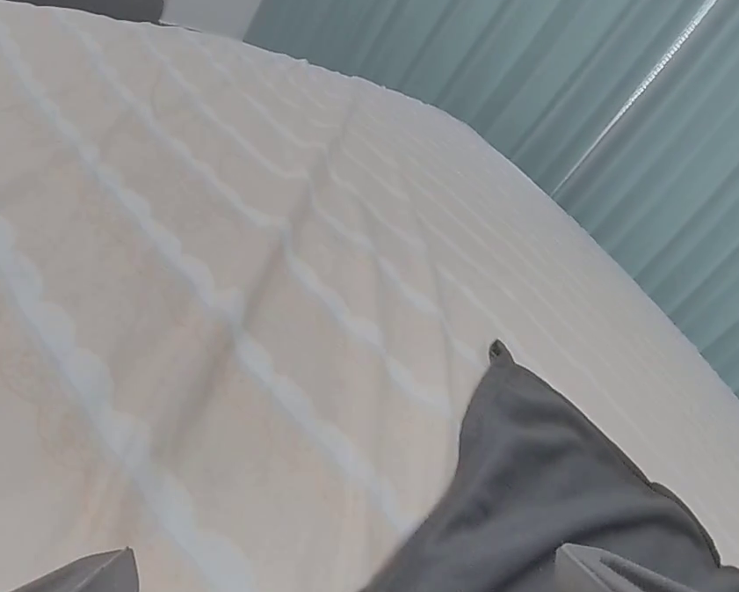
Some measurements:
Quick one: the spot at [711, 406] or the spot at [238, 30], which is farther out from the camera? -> The spot at [238, 30].
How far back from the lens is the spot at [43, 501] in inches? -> 4.3 inches.
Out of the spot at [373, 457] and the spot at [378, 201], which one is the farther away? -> The spot at [378, 201].
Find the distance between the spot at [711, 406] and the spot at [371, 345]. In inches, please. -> 33.8 inches.
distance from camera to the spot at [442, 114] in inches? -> 48.7 inches.
